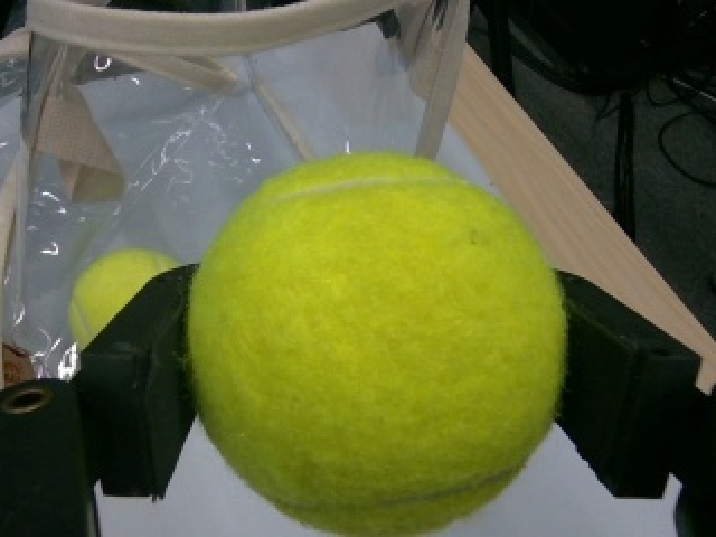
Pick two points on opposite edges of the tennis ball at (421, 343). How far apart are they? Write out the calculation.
True size ≈ 5.9 cm
Opposite edges: (189, 343), (564, 343)
Size in the image = 564 - 189 = 375 px
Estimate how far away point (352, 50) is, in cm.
43.2
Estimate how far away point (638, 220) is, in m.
1.217
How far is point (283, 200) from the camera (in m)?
0.076
